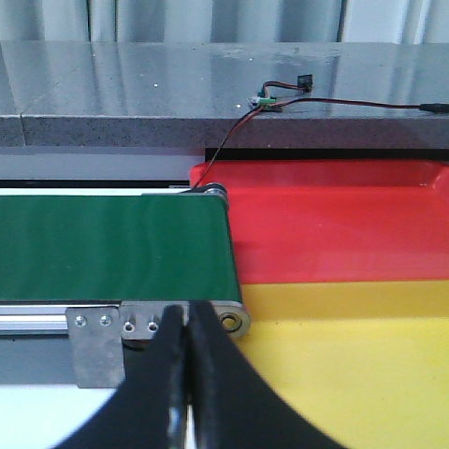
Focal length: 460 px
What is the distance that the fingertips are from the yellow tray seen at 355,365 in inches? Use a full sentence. From the end effector fingertips to the yellow tray seen at 355,365 it is 10.0 inches.
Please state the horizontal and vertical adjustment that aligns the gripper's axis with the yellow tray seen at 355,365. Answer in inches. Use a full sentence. To center the yellow tray seen at 355,365 on the tool axis, the gripper moves 4.6 inches to the right and 5.7 inches down.
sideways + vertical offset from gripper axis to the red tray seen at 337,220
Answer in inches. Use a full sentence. The alignment correction needed for the red tray seen at 337,220 in gripper coordinates is 6.4 inches to the right and 4.6 inches down.
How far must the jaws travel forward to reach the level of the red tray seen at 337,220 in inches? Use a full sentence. Moving straight along its axis, the tool tip reaches the level of the red tray seen at 337,220 after 15.0 inches.
